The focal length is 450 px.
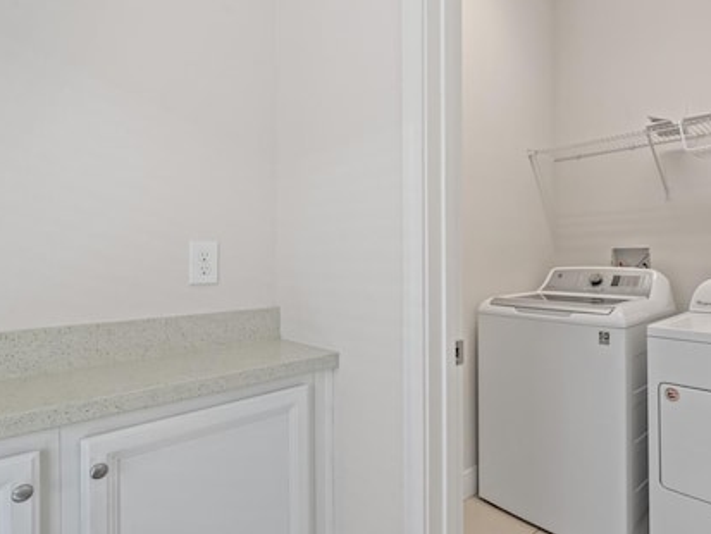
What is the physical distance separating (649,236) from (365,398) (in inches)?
70.7

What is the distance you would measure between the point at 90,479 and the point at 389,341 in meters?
0.61

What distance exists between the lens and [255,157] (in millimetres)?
1428

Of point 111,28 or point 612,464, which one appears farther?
point 612,464

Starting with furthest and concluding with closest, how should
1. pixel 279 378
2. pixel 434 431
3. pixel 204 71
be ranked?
pixel 204 71 > pixel 279 378 > pixel 434 431

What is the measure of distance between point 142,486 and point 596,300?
5.47 ft

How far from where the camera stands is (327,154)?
121 cm

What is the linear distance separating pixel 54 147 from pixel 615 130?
2.34m

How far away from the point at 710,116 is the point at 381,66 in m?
1.47

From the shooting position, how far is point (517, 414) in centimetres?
181

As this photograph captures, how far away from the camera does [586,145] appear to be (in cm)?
220

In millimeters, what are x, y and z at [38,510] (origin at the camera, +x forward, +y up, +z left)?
(858, -418, 531)

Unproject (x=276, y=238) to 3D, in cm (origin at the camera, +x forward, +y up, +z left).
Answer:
(145, 9, 23)

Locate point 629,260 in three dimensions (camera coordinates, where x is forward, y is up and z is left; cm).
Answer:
(212, 3, -141)

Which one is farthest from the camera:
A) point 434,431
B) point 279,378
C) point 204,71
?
point 204,71

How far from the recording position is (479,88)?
2048mm

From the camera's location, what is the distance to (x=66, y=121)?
3.81ft

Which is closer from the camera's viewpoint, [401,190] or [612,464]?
[401,190]

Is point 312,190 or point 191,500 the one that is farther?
point 312,190

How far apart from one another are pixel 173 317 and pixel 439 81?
3.00ft

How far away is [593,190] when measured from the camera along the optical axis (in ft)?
7.46

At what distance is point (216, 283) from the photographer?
1.36 m

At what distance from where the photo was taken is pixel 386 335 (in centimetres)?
103
